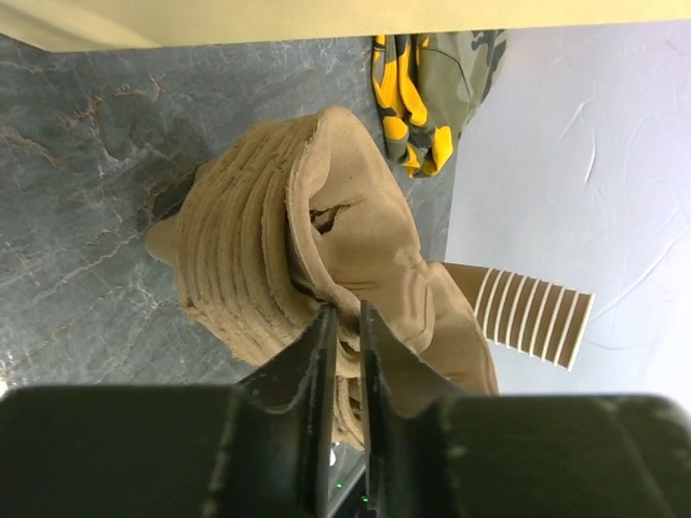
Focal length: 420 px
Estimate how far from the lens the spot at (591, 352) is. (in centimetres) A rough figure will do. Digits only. 63
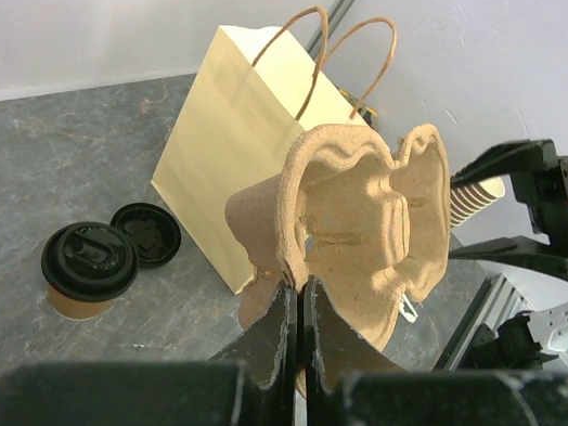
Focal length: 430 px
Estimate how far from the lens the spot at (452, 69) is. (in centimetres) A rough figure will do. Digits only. 91
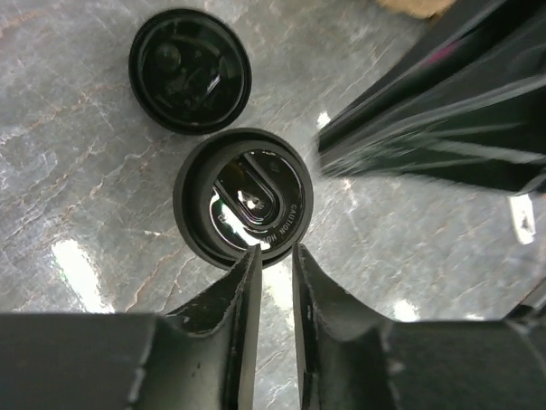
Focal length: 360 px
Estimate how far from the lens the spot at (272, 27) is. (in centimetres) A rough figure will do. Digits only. 32
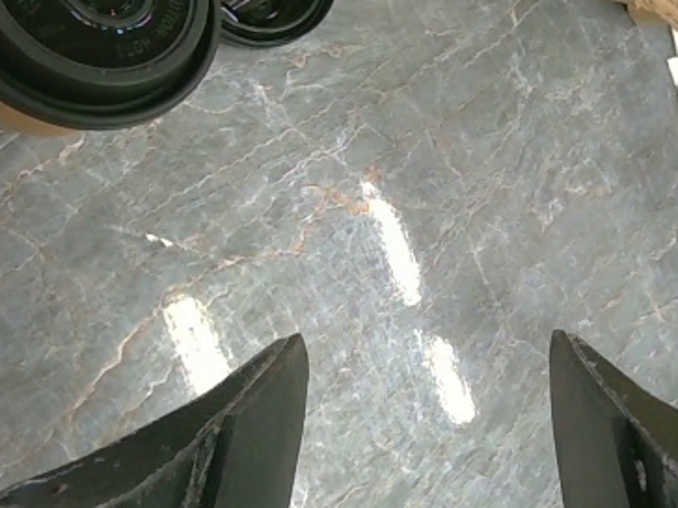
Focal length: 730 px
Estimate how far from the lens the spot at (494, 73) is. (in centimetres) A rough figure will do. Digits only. 46
